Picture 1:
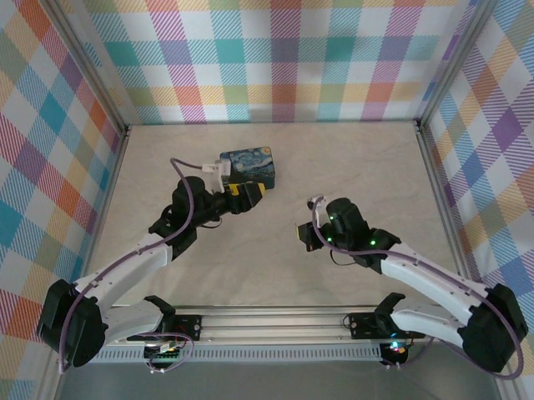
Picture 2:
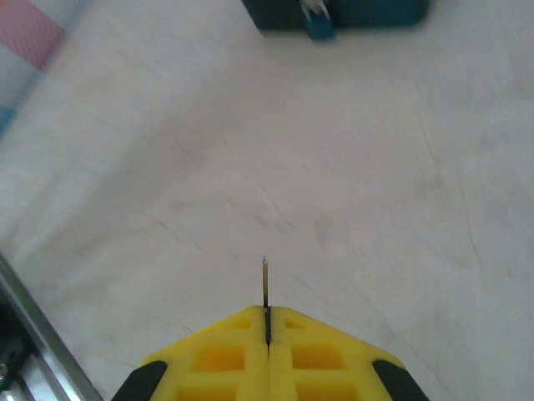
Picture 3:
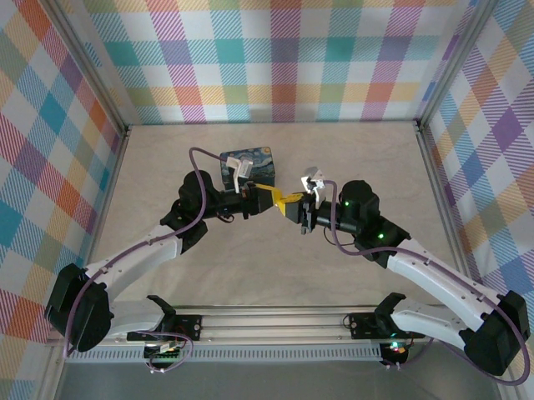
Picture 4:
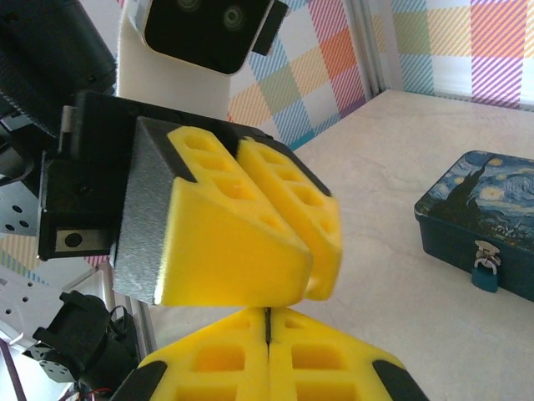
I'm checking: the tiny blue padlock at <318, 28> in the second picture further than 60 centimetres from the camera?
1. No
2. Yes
1
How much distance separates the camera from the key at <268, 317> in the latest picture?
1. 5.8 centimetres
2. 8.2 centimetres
2
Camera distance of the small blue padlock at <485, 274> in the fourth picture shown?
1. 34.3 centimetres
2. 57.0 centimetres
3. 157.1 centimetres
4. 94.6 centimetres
1
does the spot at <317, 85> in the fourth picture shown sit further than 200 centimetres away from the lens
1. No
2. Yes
1
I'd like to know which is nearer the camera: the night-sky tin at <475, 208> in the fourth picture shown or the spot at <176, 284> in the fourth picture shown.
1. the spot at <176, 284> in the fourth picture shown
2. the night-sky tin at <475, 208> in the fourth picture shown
1
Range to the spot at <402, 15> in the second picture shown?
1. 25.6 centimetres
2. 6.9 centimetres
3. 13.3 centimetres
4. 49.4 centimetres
1
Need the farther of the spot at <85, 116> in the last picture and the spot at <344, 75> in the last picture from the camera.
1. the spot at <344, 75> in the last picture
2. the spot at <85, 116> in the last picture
1
